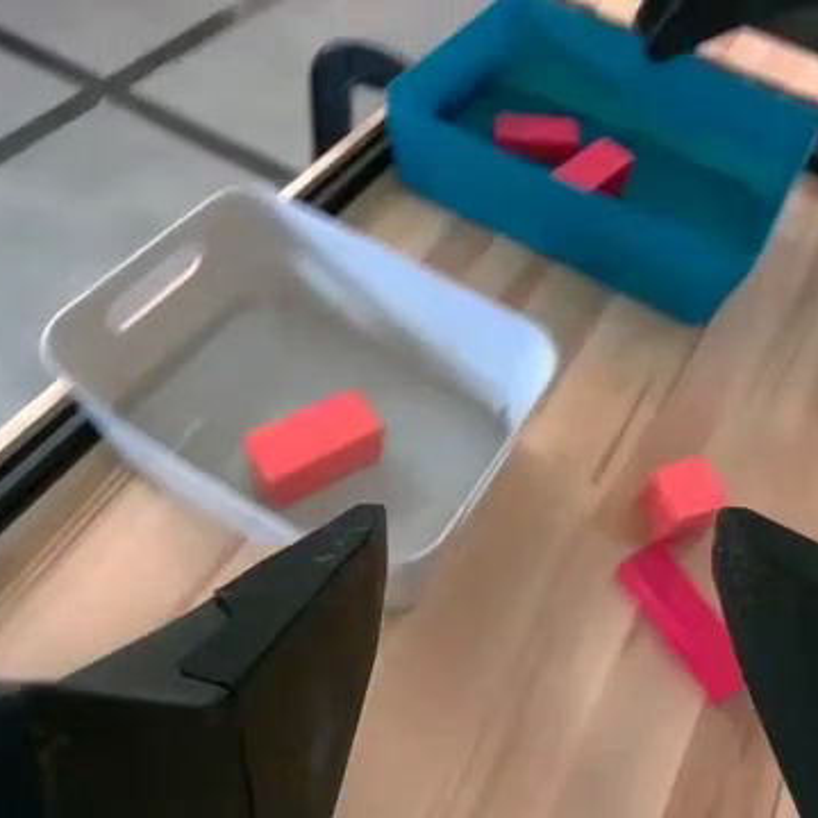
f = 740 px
The estimated width of the orange-red cube located at [682, 498] is 40 mm.
Edge to edge, the orange-red block located at [319, 444] spans 40 mm.
Measured end to end, the orange-red block located at [319, 444] is approximately 63 mm.
A string stretched from the orange-red cube located at [682, 498] to the orange-red block located at [319, 444] would measure 177 mm.
